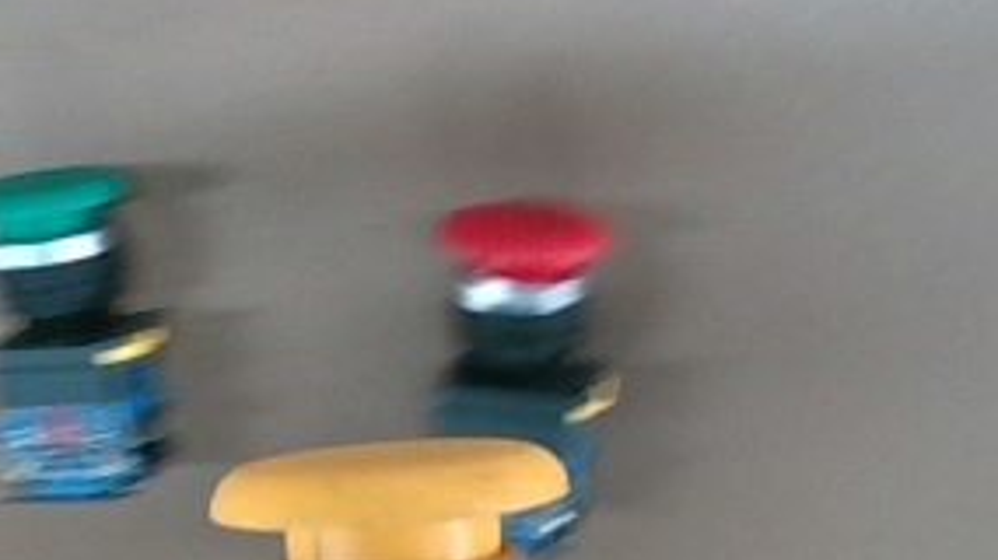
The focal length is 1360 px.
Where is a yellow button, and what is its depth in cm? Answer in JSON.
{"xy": [386, 498], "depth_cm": 14.6}
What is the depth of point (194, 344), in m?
0.348
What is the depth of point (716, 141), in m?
0.317
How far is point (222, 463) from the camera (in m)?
0.356
